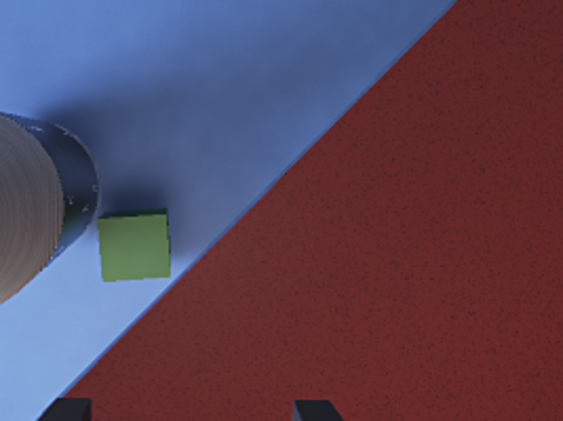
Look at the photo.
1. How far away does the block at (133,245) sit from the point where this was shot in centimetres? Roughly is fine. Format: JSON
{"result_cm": 26}
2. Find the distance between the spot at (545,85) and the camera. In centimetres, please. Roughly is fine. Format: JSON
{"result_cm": 135}
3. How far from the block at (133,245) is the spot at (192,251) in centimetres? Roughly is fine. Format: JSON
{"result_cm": 4}
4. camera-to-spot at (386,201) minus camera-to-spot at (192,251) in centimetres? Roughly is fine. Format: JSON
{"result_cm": 102}
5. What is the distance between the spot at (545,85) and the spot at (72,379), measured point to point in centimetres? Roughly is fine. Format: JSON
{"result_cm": 130}
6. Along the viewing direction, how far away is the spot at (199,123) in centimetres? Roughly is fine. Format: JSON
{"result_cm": 29}
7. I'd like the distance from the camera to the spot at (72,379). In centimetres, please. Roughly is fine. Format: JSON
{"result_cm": 29}
